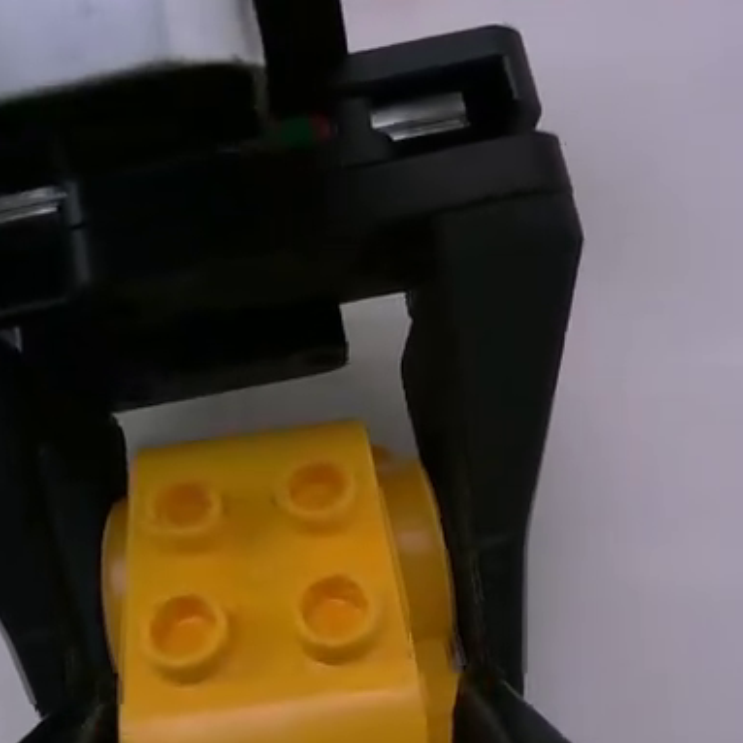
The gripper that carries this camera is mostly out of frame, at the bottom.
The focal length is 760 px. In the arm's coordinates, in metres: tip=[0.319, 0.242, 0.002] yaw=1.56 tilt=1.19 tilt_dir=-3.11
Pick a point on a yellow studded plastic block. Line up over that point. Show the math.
Yellow studded plastic block: at (278, 610)
Going straight down, the gripper lands at: (293, 712)
Error right in the picture ≈ -0.001 m
Error up in the picture ≈ 0.011 m
Picture right, in the arm's axes = (cos(yaw), sin(yaw)) = (cos(1.56), sin(1.56)) = (0.011, 1.000)
Picture up, in the arm's axes = (-sin(yaw), cos(yaw)) = (-1.000, 0.011)
Move = error right × picture right + error up × picture up = -0.001 × (0.011, 1.000) + 0.011 × (-1.000, 0.011) = (-0.011, -0.001) m
New position = tip + move = (0.319, 0.242) + (-0.011, -0.001) = (0.308, 0.241) m
Length of the move = √((-0.011)² + (-0.001)²) = 0.011 m
Lined up to begin with (within 0.02 m)? 0.011 < 0.02, so yes
